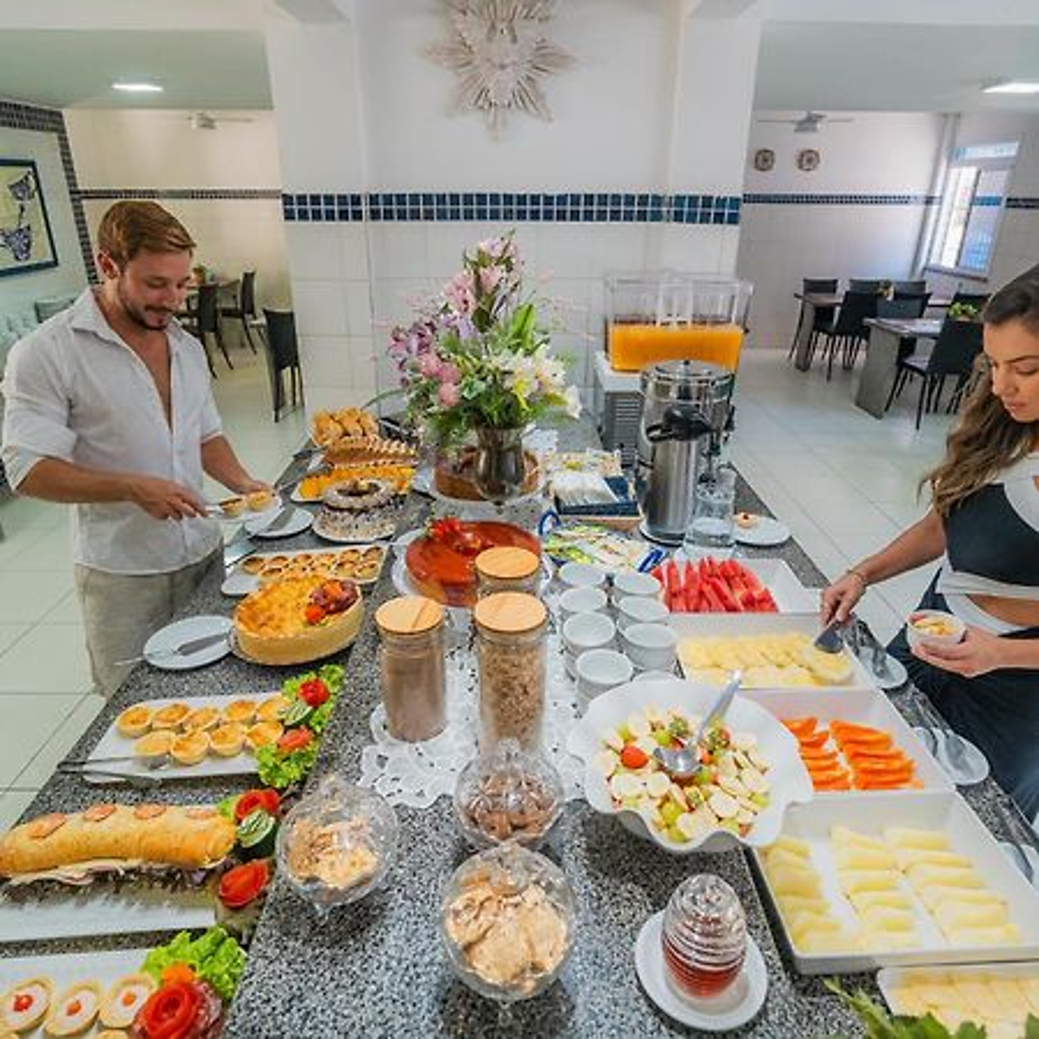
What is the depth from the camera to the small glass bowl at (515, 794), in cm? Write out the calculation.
Edges: (453, 794), (563, 794)
True size across the view ≈ 15.0 cm
Apparent size = 563 - 453 = 110 px
Focal length ≈ 730 px
Depth = focal length * true size / apparent size = 730 * 15.0 / 110 = 99.5 cm
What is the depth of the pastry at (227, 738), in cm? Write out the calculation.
Edges: (209, 740), (244, 740)
True size across the view ≈ 6.7 cm
Apparent size = 244 - 209 = 35 px
Depth = focal length * true size / apparent size = 730 * 6.7 / 35 = 139.7 cm
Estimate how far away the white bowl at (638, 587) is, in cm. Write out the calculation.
Edges: (611, 588), (659, 585)
True size across the view ≈ 10.8 cm
Apparent size = sqrt((659 - 611)^2 + (588 - 585)^2) = 48 px
Depth = focal length * true size / apparent size = 730 * 10.8 / 48 = 164.3 cm
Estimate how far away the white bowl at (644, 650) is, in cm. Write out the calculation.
Edges: (619, 643), (676, 643)
True size across the view ≈ 10.9 cm
Apparent size = 676 - 619 = 57 px
Depth = focal length * true size / apparent size = 730 * 10.9 / 57 = 139.6 cm
